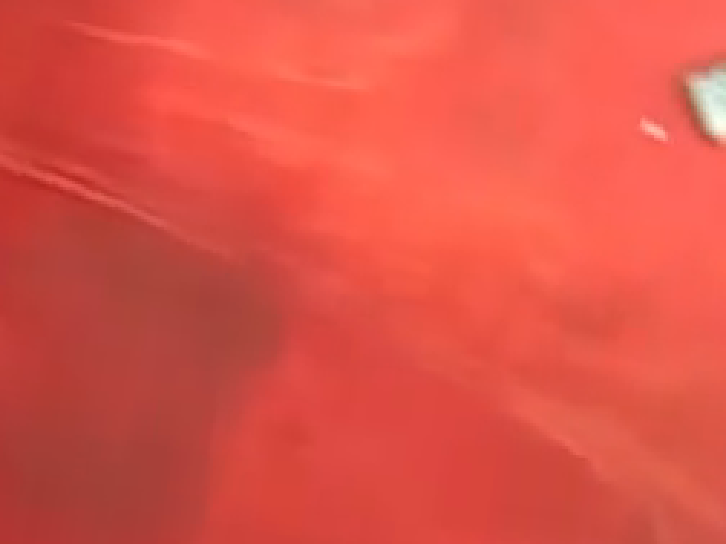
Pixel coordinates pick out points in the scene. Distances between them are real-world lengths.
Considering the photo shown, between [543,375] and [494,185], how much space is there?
0.161ft

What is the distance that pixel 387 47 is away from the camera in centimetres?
43.8

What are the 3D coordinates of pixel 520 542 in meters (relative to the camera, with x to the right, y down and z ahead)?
(0.037, 0.064, 0.409)

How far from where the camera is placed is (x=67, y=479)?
428mm

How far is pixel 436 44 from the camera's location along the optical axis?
0.44 m

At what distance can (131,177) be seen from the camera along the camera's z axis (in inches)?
17.18

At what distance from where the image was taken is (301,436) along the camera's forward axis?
16.59 inches

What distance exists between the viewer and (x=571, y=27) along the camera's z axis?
43.0cm

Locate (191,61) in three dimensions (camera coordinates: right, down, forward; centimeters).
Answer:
(-4.3, -5.3, 44.1)

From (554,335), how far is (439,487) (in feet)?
0.15

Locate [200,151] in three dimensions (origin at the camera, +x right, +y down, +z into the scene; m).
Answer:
(-0.040, -0.030, 0.437)

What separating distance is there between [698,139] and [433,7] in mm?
77

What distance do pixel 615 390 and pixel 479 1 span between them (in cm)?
10.5

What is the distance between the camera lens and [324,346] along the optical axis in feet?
1.39

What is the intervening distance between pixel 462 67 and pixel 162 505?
0.428 ft

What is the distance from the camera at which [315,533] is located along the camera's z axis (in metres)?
0.42

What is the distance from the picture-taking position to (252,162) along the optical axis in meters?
0.43

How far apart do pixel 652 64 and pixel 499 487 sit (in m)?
0.11
